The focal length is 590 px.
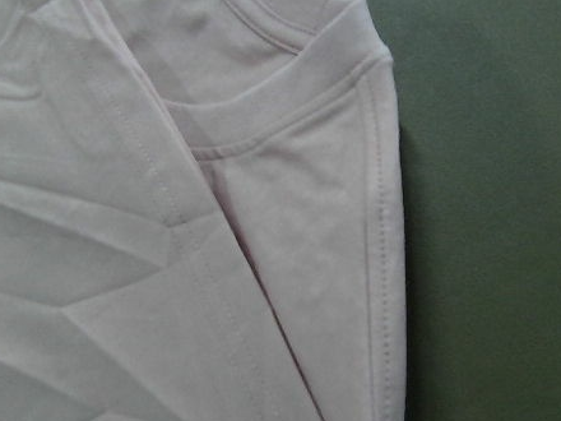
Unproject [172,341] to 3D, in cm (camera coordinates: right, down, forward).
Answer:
(-3.9, 4.7, 21.3)

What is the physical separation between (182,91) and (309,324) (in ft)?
0.325

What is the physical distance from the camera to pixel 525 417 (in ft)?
0.608

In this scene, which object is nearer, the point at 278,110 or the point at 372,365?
the point at 372,365

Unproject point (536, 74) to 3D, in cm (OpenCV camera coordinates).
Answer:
(8.8, -4.7, 20.0)

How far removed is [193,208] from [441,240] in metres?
0.090

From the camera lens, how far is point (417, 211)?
20.2 cm

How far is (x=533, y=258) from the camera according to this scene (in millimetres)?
192

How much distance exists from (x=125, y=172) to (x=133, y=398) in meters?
0.083

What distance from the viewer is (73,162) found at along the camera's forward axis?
0.758ft

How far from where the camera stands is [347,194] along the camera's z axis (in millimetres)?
206

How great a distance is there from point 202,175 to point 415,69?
0.086 meters

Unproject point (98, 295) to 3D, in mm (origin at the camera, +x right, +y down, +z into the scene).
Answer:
(-67, 32, 222)

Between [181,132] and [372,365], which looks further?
[181,132]

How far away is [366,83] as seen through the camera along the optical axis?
8.28 inches

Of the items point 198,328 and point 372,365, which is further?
point 198,328

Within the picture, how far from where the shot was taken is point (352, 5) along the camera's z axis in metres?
0.216

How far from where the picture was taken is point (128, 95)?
23.0 cm

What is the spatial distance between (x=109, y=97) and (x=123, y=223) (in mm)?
49

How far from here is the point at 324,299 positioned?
203mm

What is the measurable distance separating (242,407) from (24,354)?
0.284ft
